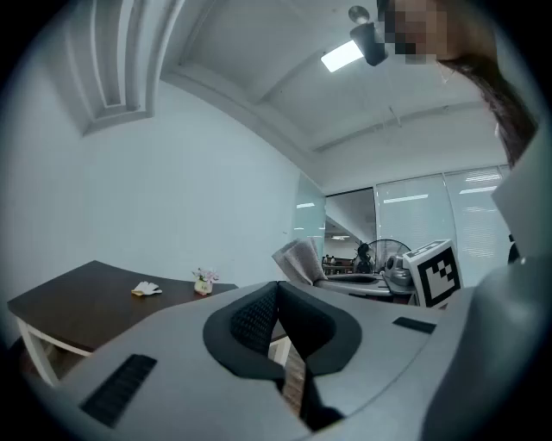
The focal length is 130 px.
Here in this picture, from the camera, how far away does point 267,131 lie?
6.491 feet

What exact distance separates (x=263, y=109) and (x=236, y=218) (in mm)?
2101

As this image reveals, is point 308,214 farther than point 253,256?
Yes

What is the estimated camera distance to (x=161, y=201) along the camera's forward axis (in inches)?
33.87

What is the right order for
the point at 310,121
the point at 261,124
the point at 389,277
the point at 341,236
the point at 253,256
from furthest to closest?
1. the point at 341,236
2. the point at 310,121
3. the point at 261,124
4. the point at 253,256
5. the point at 389,277

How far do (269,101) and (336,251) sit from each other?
170.46 inches

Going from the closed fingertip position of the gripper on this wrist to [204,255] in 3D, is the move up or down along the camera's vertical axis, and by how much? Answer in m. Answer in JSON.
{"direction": "down", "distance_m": 0.269}

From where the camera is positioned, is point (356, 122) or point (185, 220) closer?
point (185, 220)

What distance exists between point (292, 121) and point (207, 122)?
1.932m

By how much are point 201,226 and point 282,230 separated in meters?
1.032

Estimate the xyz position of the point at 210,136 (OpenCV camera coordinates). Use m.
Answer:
(-0.719, -0.904, 1.186)

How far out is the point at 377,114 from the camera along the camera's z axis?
1.747 m

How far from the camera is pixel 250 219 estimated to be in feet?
4.756

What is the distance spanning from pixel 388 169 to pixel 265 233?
2440mm

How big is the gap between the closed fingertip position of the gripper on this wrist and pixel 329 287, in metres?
0.080

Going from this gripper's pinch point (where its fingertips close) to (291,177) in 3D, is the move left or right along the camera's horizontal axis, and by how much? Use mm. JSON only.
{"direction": "right", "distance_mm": 215}

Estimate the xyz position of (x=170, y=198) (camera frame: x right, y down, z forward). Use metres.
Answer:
(-0.898, -0.178, 0.911)

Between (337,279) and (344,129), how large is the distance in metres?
3.223

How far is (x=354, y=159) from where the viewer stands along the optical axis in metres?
2.346

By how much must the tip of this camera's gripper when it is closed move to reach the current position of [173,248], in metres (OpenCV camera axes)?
(-0.856, 0.184, 0.784)

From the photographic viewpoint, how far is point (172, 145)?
3.011 feet

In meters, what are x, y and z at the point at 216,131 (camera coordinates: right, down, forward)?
(-0.684, -1.005, 1.238)

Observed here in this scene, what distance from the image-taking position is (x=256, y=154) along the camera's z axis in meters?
1.605

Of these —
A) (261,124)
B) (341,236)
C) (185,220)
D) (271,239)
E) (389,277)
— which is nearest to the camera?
(389,277)

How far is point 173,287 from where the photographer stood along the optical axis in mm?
715

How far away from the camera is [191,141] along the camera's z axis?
1040 mm
